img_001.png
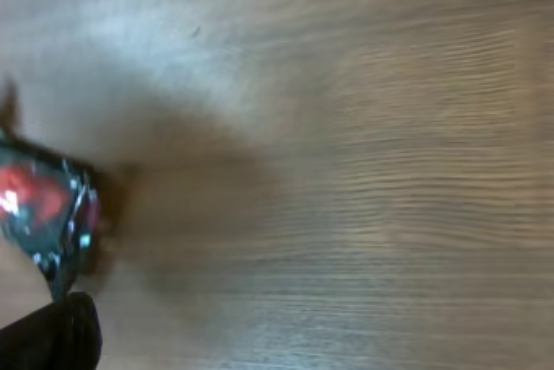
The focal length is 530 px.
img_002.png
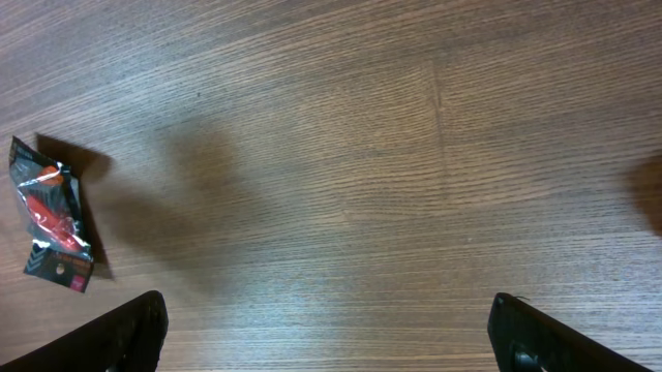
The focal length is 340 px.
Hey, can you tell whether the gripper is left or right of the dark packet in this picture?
Right.
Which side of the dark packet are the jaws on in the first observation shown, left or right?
Right.
